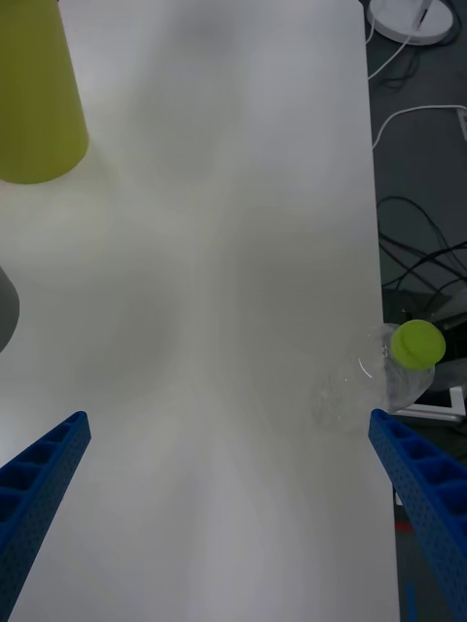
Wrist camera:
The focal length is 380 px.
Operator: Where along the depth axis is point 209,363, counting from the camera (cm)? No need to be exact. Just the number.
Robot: 45
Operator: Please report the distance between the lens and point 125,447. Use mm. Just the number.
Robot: 401
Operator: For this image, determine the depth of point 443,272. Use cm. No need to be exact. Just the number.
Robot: 140
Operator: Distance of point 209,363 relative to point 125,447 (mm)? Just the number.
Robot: 127
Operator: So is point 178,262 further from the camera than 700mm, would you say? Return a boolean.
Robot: False
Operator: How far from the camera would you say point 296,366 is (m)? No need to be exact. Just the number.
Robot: 0.45
